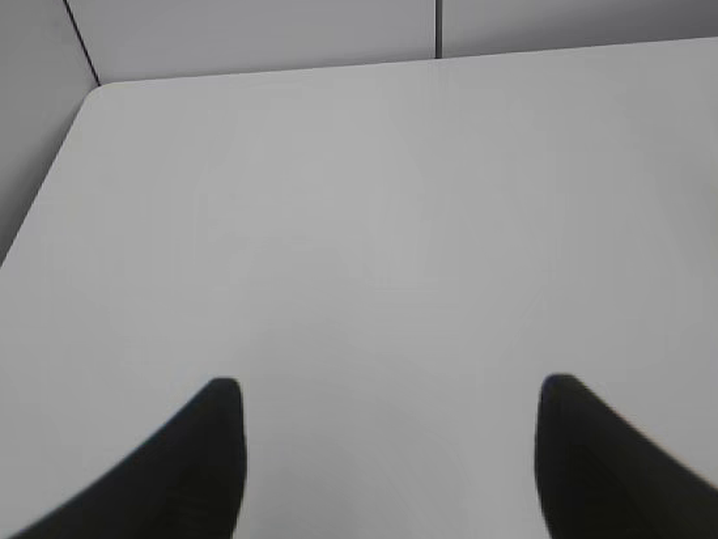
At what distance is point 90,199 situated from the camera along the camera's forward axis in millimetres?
571

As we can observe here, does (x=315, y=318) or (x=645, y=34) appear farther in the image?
(x=645, y=34)

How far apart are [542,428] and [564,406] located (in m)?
0.014

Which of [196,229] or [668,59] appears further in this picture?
[668,59]

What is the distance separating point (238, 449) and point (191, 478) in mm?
23

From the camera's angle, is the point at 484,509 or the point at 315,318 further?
the point at 315,318

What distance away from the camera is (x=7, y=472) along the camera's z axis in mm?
398

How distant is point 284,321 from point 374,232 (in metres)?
0.108

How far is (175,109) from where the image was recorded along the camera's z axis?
66.5 cm

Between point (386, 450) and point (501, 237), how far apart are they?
7.80 inches

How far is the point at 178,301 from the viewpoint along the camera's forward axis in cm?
48.2

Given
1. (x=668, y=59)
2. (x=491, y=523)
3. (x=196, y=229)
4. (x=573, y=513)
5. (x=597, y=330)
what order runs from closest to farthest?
(x=573, y=513)
(x=491, y=523)
(x=597, y=330)
(x=196, y=229)
(x=668, y=59)

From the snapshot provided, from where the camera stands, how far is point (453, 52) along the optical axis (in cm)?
70.6

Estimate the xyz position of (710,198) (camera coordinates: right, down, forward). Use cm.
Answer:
(28.3, -5.7, 51.2)

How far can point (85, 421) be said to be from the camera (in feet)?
1.371

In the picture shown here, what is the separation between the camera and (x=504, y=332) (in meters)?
0.438

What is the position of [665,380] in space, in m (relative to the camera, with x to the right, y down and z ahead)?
(0.191, 0.069, 0.404)

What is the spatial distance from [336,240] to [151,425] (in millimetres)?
193

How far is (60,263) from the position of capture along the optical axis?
518 millimetres

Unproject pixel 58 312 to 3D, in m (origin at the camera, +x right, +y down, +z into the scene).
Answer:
(-0.220, 0.031, 0.483)

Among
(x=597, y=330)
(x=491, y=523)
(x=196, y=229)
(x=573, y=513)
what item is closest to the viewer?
(x=573, y=513)

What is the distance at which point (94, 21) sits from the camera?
2.186 feet

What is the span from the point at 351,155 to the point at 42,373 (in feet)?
1.001
